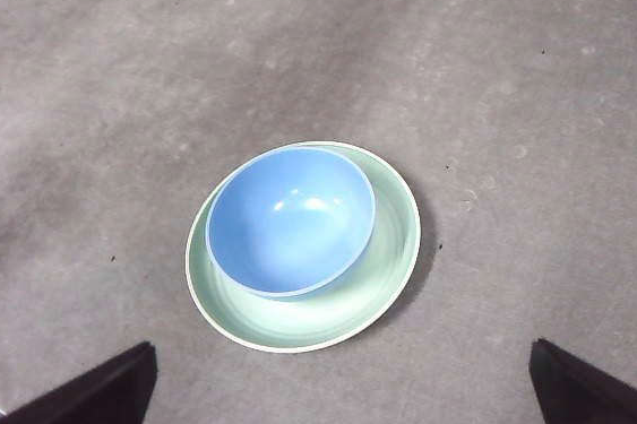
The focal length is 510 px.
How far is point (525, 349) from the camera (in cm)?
37.0
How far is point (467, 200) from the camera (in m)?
0.441
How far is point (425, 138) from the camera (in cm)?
48.3
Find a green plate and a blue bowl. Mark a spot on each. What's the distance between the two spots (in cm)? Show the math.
Green plate: at (327, 316), depth ≈ 41.1 cm
Blue bowl: at (290, 224), depth ≈ 46.1 cm
Offset in the image plane ≈ 8.3 cm
Depth offset = 46.1 − 41.1 = 5.0 cm
Distance = √(offset in the image plane² + depth offset²) = √(8.3² + 5.0²) = 9.7 cm
